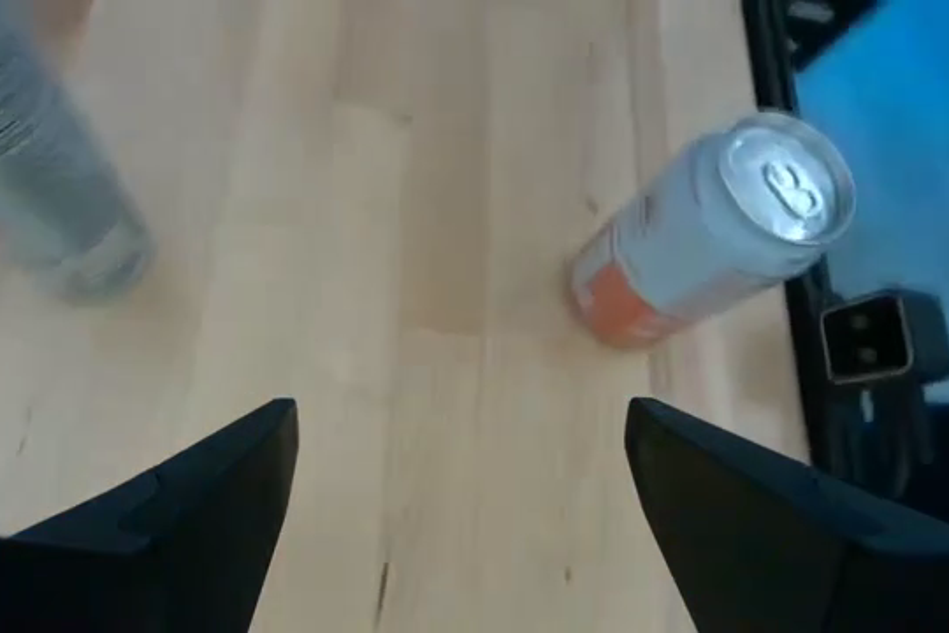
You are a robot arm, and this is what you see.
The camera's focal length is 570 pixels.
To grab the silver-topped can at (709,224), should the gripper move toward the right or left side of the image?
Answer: right
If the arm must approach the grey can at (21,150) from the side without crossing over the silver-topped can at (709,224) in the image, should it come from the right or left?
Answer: left
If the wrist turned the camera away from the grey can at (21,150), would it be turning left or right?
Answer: right
